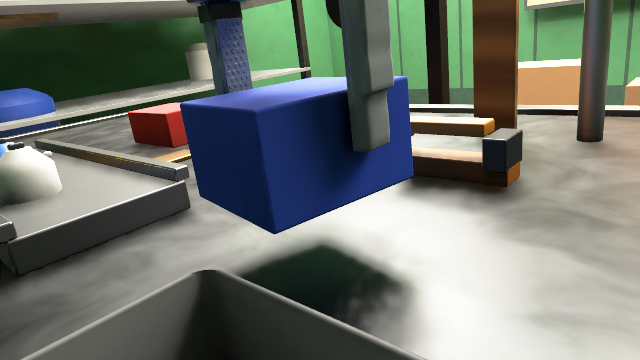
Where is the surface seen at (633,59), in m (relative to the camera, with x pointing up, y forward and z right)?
(1.094, 3.979, 2.847)

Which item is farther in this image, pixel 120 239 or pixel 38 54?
pixel 38 54

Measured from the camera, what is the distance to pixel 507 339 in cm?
17.5

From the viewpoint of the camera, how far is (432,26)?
270.1cm

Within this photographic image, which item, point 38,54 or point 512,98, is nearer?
point 512,98

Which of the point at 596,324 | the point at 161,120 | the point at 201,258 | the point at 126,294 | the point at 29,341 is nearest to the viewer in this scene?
the point at 596,324

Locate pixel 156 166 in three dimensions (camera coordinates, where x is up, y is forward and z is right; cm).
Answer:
(1.2, 37.5, -14.0)

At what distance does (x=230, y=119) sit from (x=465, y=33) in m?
5.256

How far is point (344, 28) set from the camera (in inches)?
8.00

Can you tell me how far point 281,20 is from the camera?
18.135 feet

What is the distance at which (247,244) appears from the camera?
28.9 cm

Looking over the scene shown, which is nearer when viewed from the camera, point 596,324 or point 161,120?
point 596,324

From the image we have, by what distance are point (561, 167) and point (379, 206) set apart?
6.22 inches

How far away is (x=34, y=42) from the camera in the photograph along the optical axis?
3.619 m

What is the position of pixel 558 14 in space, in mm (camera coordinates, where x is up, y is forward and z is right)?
(1610, 4263, 2321)

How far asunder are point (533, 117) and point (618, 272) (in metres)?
0.366

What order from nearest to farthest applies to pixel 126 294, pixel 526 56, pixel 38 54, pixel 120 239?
pixel 126 294 < pixel 120 239 < pixel 38 54 < pixel 526 56

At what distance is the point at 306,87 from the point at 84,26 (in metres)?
4.382

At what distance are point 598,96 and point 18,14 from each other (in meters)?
3.237

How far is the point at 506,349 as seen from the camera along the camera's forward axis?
170 millimetres

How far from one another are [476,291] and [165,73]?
472.7 cm

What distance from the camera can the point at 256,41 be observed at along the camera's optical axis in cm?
528.1

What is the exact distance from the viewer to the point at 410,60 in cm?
548.0
